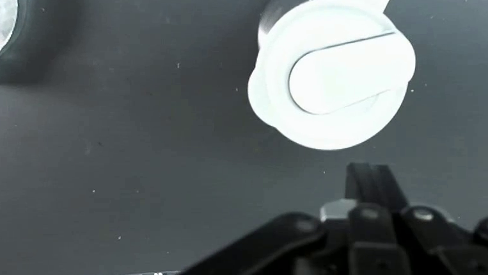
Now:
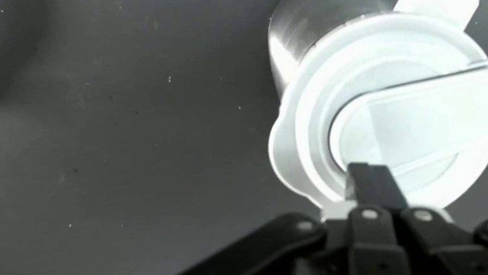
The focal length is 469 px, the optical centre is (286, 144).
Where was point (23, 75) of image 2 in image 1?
[58, 62]
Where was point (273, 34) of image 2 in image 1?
[260, 25]
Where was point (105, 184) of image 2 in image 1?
[124, 155]
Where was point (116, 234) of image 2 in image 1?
[132, 199]
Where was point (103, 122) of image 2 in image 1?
[123, 102]
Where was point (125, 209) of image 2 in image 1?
[140, 177]
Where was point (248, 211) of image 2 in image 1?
[244, 179]
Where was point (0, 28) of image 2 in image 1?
[41, 23]
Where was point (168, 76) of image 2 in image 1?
[177, 63]
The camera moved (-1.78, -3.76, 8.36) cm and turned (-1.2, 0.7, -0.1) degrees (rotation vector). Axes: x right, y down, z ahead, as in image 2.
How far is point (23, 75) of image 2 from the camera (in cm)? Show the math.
In image 1: (58, 62)
Lens distortion: small
With the camera's turn undone = (58, 62) rotated by (1.2, -0.7, 0.1) degrees = (50, 51)
Parallax in x = 50 - 23 = 27 px
Pixels from centre = 50 - 286 = -236 px
Depth = (focal length * move right - pixels from centre * move ahead) / parallax = (469 * (-1.78) - (-236) * 8.36) / 27 = (-834.82 - (-1972.96)) / 27 = 1138.14 / 27 = 42.2 cm
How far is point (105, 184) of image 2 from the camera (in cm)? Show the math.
In image 1: (124, 155)
Lens distortion: small
With the camera's turn undone = (124, 155) rotated by (1.2, -0.7, 0.1) degrees = (118, 145)
Parallax in y = 145 - 184 = -39 px
Pixels from centre = 145 - 144 = 1 px
Depth = (focal length * move down - pixels from centre * move ahead) / parallax = (469 * (-3.76) - 1 * 8.36) / (-39) = (-1763.44 - 8.36) / (-39) = -1771.8 / (-39) = 45.4 cm
